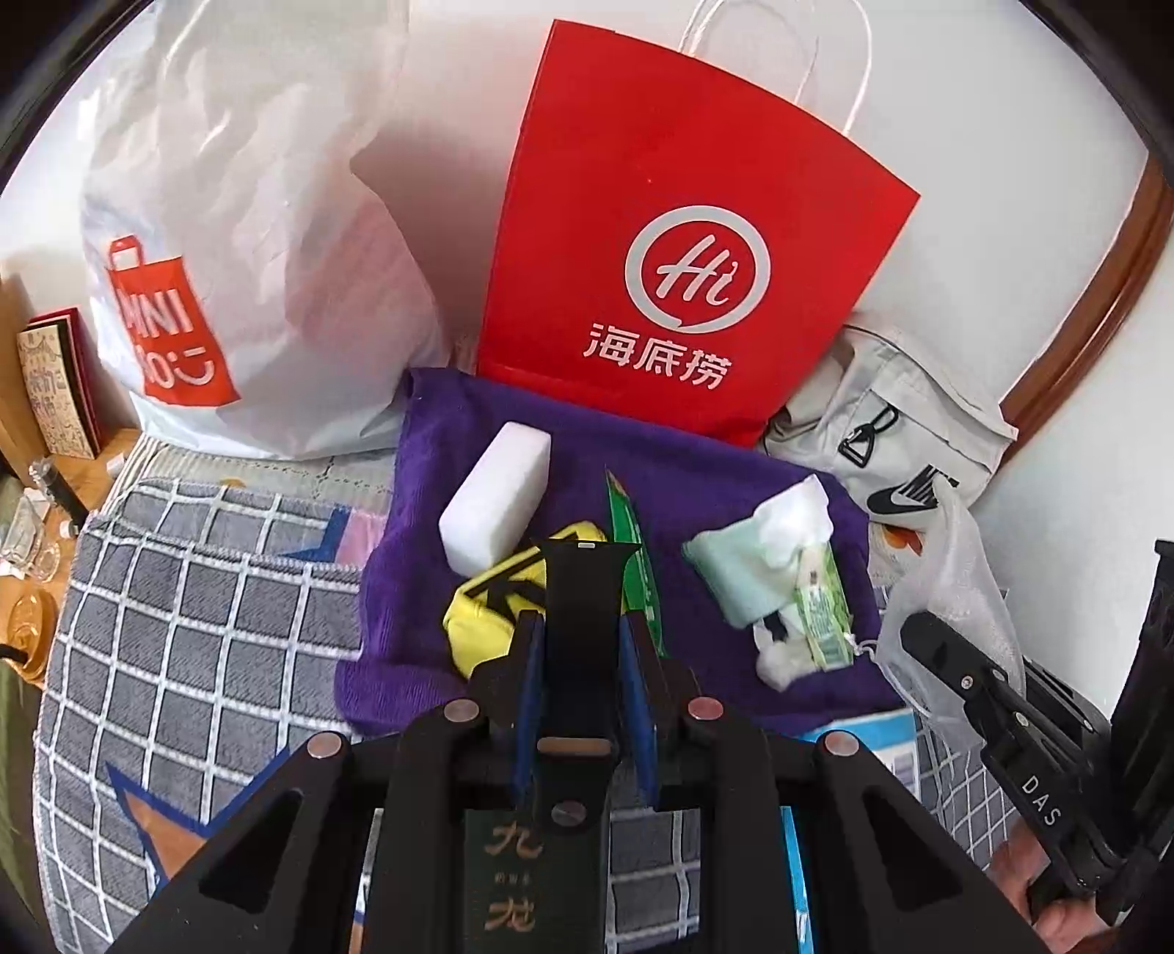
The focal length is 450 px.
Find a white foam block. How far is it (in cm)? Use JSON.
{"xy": [498, 506], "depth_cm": 22.5}
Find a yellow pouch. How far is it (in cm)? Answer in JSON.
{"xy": [489, 623], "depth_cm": 19.5}
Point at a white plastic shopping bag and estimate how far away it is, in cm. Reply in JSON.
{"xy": [243, 243], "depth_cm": 11.4}
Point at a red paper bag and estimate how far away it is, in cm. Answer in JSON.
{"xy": [683, 221], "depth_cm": 20.0}
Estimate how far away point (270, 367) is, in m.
0.168
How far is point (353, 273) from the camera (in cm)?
17.3
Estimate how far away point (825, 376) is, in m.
0.330
